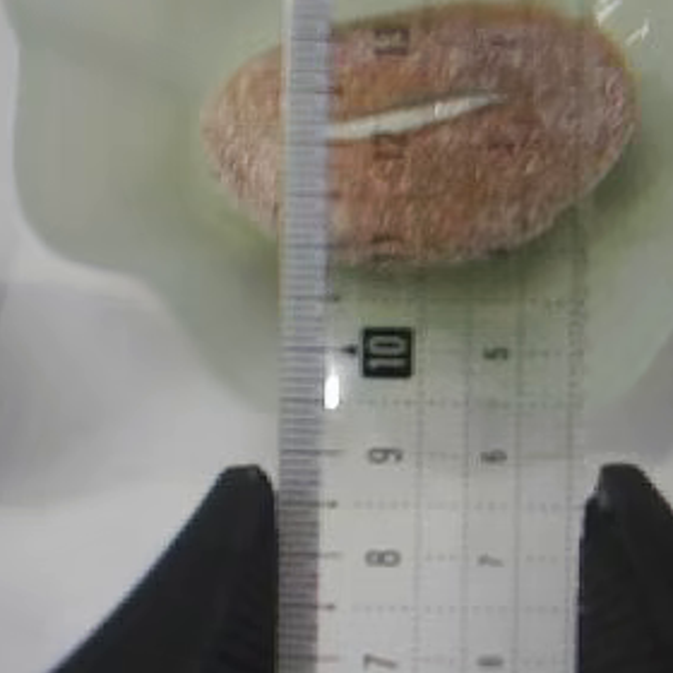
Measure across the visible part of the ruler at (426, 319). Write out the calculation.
Real span ≈ 2.9 cm
Opposite edges: (284, 319), (582, 321)
Span in pixels = √((582 - 284)² + (321 - 319)²) = 298 px
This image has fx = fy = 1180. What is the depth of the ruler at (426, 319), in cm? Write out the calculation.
Depth = focal length · real span / span in pixels = 1180 · 2.9 / 298 = 11.5 cm
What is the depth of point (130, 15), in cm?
33.2
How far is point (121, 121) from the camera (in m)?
0.319
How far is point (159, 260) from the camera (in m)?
0.292
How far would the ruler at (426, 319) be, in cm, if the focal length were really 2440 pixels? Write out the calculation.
Depth = focal length · real span / span in pixels = 2440 · 2.9 / 298 = 23.7 cm
